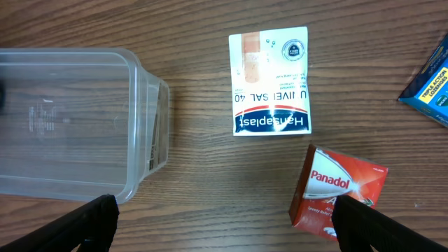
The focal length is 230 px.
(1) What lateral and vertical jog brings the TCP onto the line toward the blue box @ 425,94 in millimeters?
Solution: right 190mm and up 10mm
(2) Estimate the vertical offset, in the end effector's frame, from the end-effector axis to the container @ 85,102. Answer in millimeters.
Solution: down 29mm
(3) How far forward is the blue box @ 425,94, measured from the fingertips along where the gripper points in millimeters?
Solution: 134mm
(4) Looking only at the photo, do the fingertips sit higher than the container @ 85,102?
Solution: nope
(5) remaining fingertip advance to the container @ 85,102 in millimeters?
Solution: 219mm
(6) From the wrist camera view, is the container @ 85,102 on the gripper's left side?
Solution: yep
